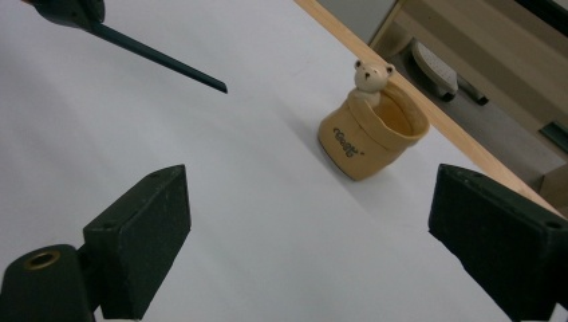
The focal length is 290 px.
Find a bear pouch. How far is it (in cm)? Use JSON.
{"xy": [367, 133], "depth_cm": 25.7}
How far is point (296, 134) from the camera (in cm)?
31.0
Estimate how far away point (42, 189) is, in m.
0.198
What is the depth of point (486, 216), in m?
0.075
